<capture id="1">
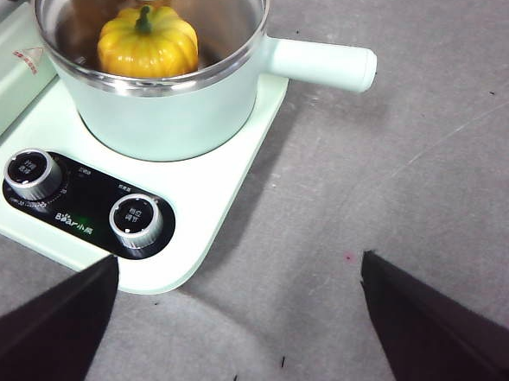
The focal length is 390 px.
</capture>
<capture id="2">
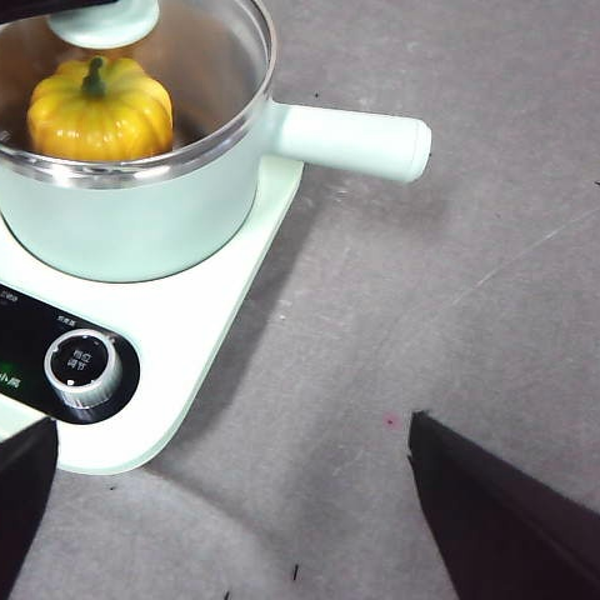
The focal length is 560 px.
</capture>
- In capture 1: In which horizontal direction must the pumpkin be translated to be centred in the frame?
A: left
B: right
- B: right
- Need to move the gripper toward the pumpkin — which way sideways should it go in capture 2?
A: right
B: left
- B: left
